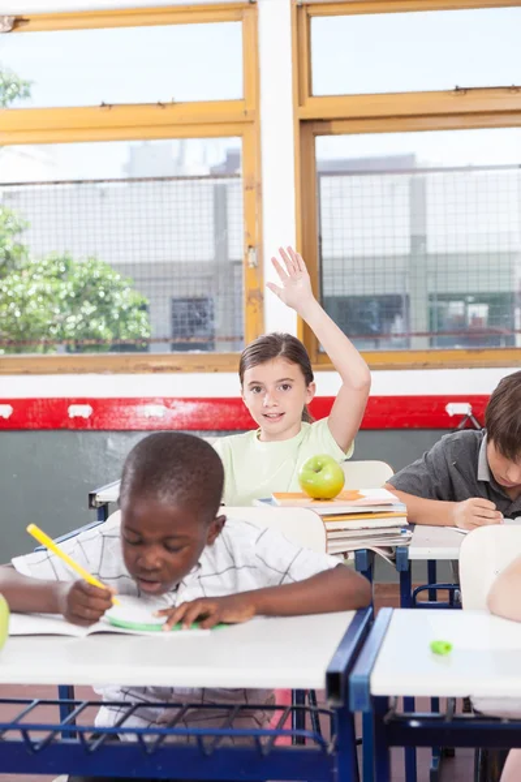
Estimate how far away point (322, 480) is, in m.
2.488
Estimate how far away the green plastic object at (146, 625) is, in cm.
142.8
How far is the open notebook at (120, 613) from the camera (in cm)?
144.2
